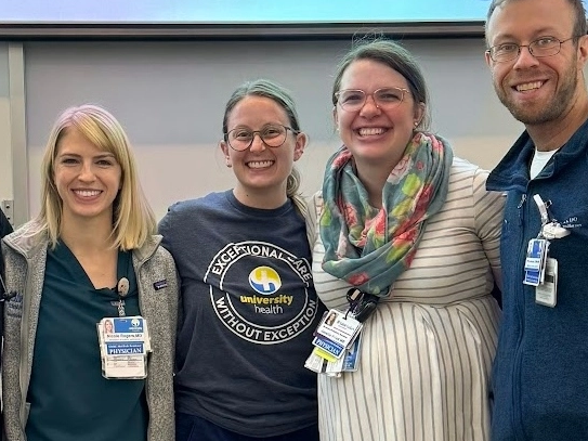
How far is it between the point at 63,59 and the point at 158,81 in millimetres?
328

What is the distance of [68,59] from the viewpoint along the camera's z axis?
7.90ft

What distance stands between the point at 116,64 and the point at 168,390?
3.94 ft

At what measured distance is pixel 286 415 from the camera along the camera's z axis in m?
1.76

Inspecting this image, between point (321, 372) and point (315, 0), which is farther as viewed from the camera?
point (315, 0)

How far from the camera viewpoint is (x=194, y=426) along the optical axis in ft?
5.79

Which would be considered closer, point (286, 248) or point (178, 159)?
point (286, 248)

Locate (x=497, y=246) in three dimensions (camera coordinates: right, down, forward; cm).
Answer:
(46, 6, 171)

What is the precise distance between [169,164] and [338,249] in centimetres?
98

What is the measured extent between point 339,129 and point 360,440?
734mm

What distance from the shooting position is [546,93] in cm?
149

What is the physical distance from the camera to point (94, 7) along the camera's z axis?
7.75 ft

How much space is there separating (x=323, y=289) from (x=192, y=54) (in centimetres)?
110

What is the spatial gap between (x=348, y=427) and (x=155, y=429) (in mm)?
454

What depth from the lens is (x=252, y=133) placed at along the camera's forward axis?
186 centimetres

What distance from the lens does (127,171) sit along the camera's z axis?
1.83 m

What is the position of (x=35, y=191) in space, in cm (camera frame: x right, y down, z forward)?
(-89, -10, 245)

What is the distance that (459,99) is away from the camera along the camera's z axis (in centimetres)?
258

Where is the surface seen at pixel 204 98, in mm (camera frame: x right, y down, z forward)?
(-312, -421, 2486)

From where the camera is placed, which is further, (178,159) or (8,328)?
(178,159)

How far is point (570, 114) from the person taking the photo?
153 centimetres
